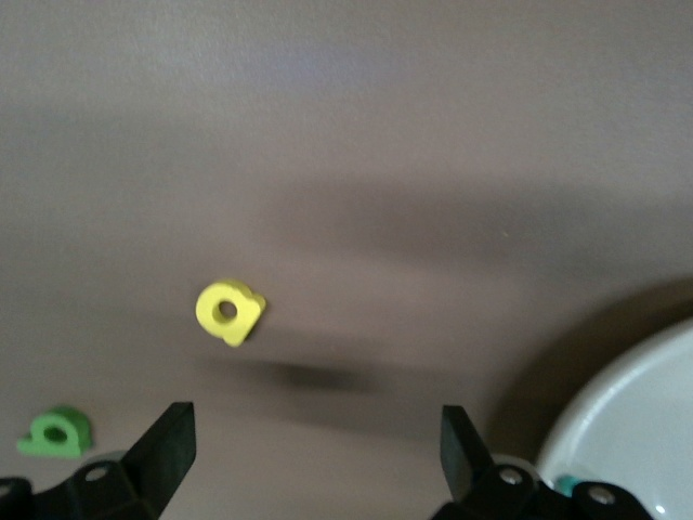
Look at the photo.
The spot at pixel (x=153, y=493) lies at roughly 4.6in from the camera.
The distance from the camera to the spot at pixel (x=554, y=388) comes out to 7.4in.
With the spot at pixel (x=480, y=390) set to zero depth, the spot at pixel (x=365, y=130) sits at -1.1in.
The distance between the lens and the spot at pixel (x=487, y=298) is 7.0in.
